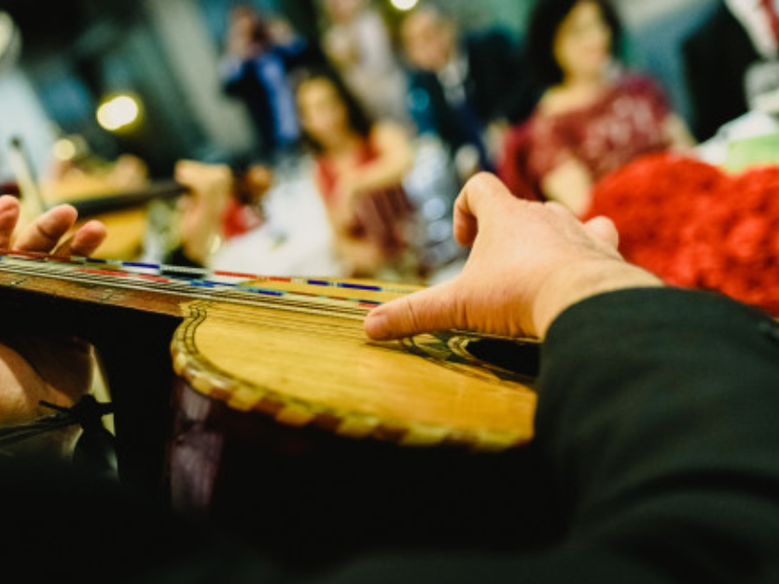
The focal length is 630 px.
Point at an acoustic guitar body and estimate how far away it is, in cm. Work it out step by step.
Location: (353, 435)
Edge pixels: (174, 408), (535, 461)
Size in pixels = sqrt((535 - 174)**2 + (461 - 408)**2) = 365 px
Physical size ~ 26.3 cm
Depth = focal length * physical size / size in pixels = 630 * 26.3 / 365 = 45.4 cm
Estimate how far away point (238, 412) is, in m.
0.448
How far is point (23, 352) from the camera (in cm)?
67.2
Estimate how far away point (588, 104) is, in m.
1.344
